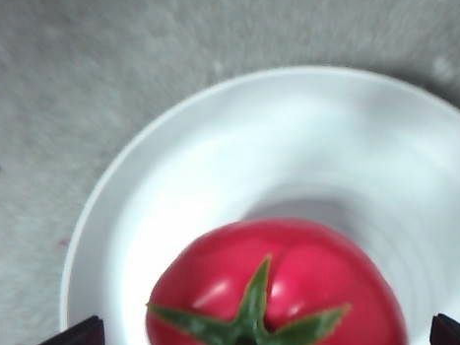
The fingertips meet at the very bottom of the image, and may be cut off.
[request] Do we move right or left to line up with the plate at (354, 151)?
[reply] Right.
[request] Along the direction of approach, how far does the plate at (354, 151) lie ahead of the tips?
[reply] ~2.6 inches.
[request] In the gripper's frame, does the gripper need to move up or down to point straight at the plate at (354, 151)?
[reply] Up.
